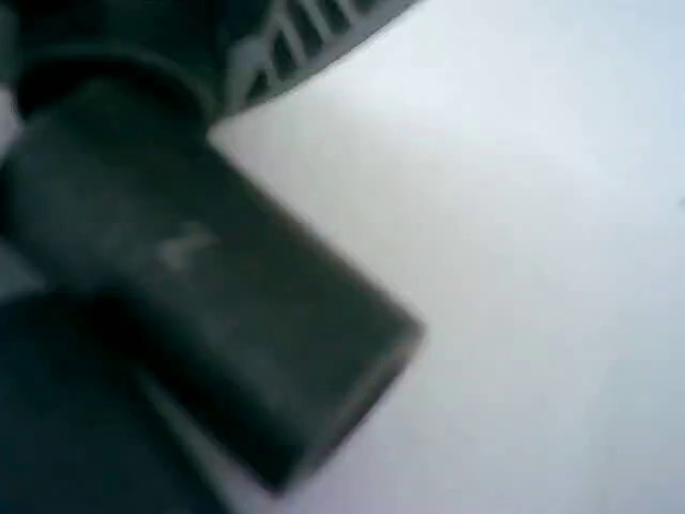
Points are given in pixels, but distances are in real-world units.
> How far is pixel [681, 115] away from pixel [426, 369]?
9.8 cm
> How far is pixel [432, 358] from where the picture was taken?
15.5 cm
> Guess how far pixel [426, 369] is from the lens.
15.8 cm
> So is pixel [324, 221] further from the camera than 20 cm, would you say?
no
